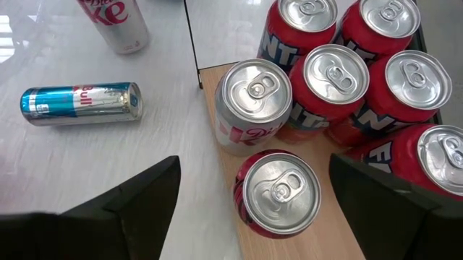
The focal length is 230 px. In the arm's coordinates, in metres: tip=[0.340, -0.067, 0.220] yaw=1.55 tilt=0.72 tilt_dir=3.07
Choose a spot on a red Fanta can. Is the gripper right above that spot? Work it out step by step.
Red Fanta can: pixel (277, 192)
Going straight down, the gripper lands at: (242, 185)
Error right in the image ≈ 0.024 m
Error up in the image ≈ -0.004 m
Image right, in the arm's axes = (cos(yaw), sin(yaw)) = (cos(1.55), sin(1.55)) = (0.021, 1.000)
Image up, in the arm's axes = (-sin(yaw), cos(yaw)) = (-1.000, 0.021)
Move = error right × image right + error up × image up = 0.024 × (0.021, 1.000) + (-0.004) × (-1.000, 0.021) = (0.005, 0.024) m
New position = tip + move = (0.340, -0.067) + (0.005, 0.024) = (0.345, -0.043) m
Distance to move = √(0.005² + 0.024²) = 0.025 m
Lined up (within 0.02 m)? 0.025 ≥ 0.02, so no
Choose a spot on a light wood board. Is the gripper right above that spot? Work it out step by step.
Light wood board: pixel (327, 242)
Going straight down, the gripper lands at: (242, 185)
Error right in the image ≈ 0.109 m
Error up in the image ≈ -0.047 m
Image right, in the arm's axes = (cos(yaw), sin(yaw)) = (cos(1.55), sin(1.55)) = (0.021, 1.000)
Image up, in the arm's axes = (-sin(yaw), cos(yaw)) = (-1.000, 0.021)
Move = error right × image right + error up × image up = 0.109 × (0.021, 1.000) + (-0.047) × (-1.000, 0.021) = (0.049, 0.108) m
New position = tip + move = (0.340, -0.067) + (0.049, 0.108) = (0.389, 0.041) m
Distance to move = √(0.049² + 0.108²) = 0.119 m
Lined up (within 0.02 m)? 0.119 ≥ 0.02, so no
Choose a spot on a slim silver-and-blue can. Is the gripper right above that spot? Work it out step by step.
Slim silver-and-blue can: pixel (94, 103)
Going straight down, the gripper lands at: (242, 185)
Error right in the image ≈ -0.176 m
Error up in the image ≈ 0.113 m
Image right, in the arm's axes = (cos(yaw), sin(yaw)) = (cos(1.55), sin(1.55)) = (0.021, 1.000)
Image up, in the arm's axes = (-sin(yaw), cos(yaw)) = (-1.000, 0.021)
Move = error right × image right + error up × image up = -0.176 × (0.021, 1.000) + 0.113 × (-1.000, 0.021) = (-0.117, -0.174) m
New position = tip + move = (0.340, -0.067) + (-0.117, -0.174) = (0.223, -0.241) m
Distance to move = √((-0.117)² + (-0.174)²) = 0.210 m
Lined up (within 0.02 m)? 0.210 ≥ 0.02, so no
